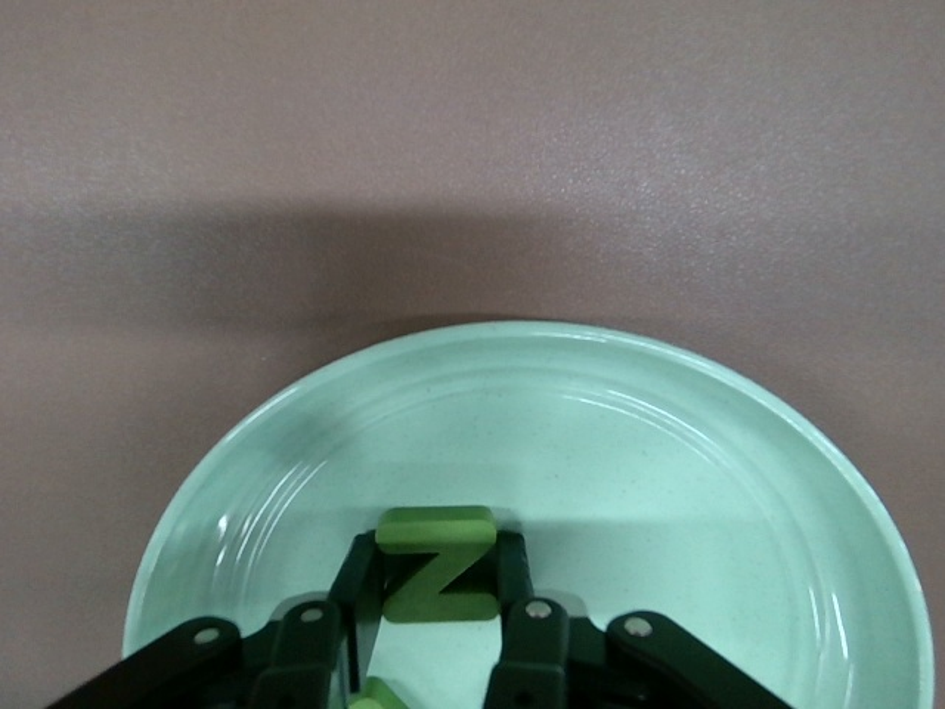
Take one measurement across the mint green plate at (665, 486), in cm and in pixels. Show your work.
Real size ≈ 16.0 cm
Opposite edges: (193, 475), (896, 533)
Size in the image = √((896 - 193)² + (533 - 475)²) = 705 px
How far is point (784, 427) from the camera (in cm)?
12.6
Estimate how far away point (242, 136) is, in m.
0.14
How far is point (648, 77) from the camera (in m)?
0.13
